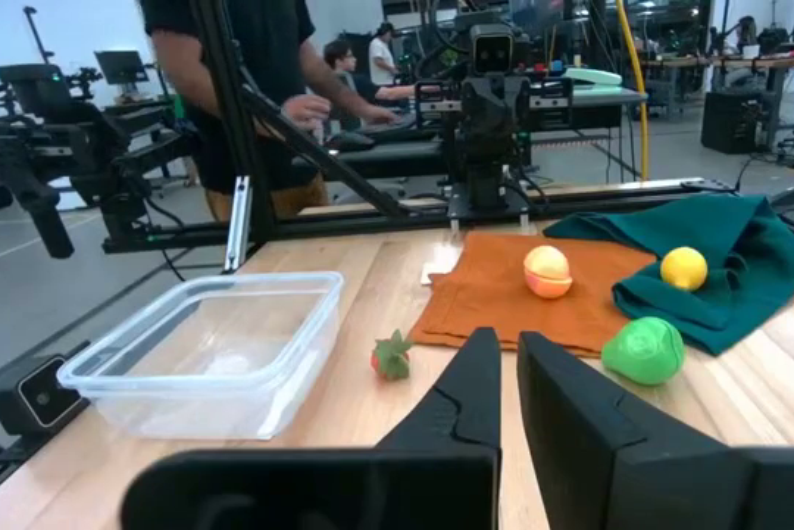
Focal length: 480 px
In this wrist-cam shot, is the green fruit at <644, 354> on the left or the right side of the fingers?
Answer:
Right
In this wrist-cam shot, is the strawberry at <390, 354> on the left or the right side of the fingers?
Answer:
Left
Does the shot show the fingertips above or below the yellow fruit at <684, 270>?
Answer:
Below
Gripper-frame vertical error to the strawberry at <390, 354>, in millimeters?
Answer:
147 millimeters down
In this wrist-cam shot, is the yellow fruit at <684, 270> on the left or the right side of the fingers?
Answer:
Right
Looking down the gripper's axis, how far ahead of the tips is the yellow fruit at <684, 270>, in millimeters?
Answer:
352 millimeters
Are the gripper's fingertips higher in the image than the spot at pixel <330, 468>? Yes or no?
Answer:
Yes
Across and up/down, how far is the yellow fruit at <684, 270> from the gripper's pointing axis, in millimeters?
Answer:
221 millimeters to the right / 112 millimeters down
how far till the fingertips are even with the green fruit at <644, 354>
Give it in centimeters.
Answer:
21.1 centimeters
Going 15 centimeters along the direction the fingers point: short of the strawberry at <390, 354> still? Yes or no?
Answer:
Yes
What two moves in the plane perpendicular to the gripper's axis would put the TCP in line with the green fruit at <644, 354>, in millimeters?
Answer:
130 millimeters to the right / 125 millimeters down
